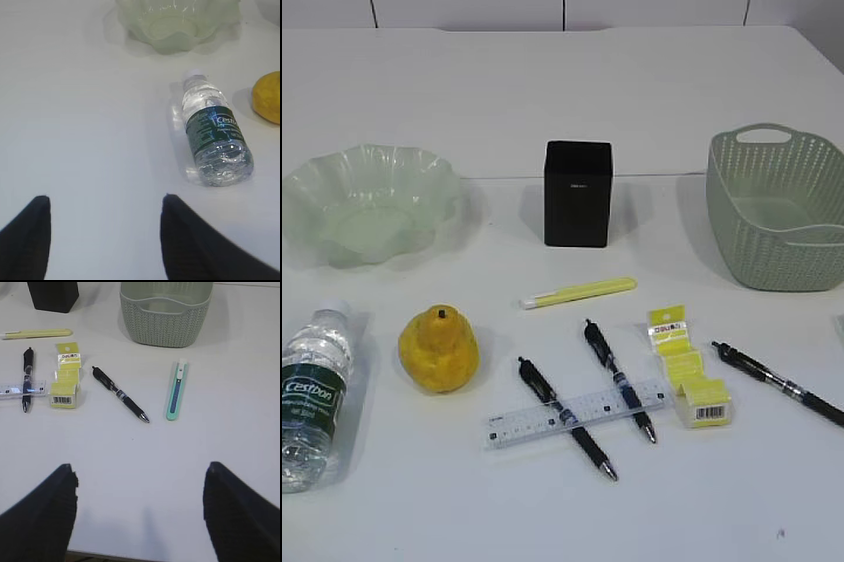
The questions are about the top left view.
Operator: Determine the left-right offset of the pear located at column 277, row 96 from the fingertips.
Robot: right by 9 in
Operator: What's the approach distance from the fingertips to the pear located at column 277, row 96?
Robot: roughly 11 in
